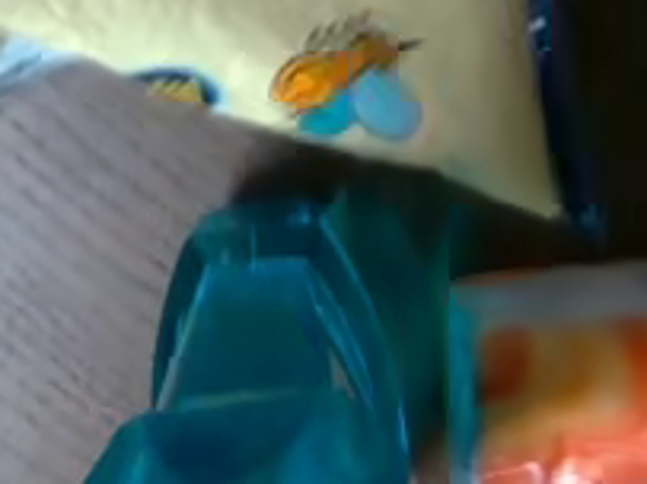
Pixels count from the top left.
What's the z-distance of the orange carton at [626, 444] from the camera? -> 16.7 cm.
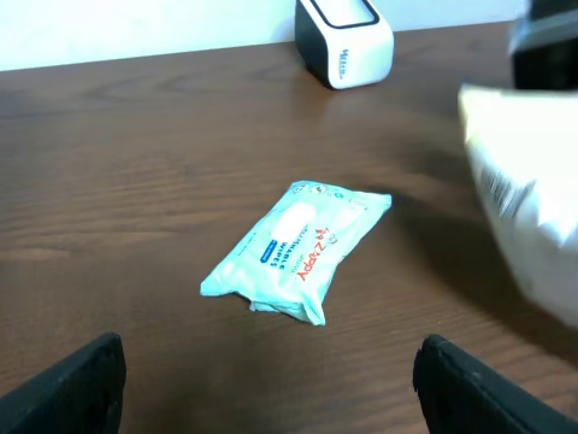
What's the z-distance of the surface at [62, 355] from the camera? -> 22.0 cm.
